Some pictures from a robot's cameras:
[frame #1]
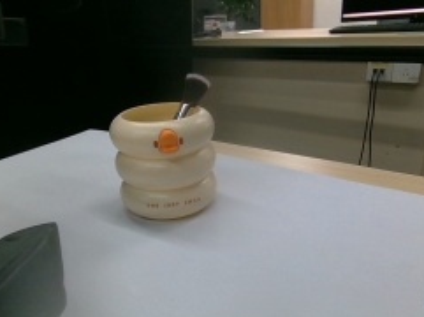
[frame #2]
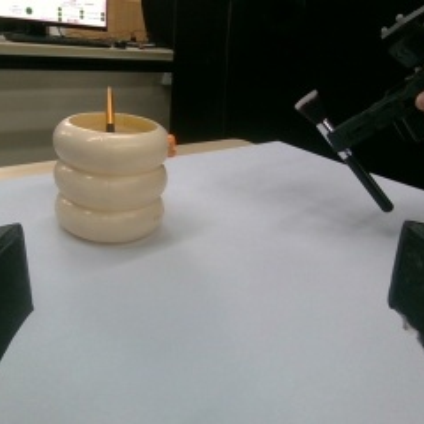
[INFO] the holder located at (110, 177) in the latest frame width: 10 cm
